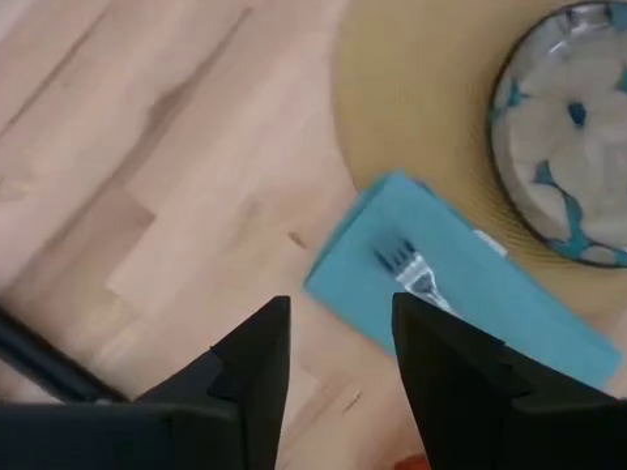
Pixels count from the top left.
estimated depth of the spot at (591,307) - 36.1cm.
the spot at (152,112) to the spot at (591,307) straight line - 39.4cm.
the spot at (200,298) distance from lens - 32.4cm.
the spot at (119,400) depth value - 30.5cm.
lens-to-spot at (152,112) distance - 32.3cm.
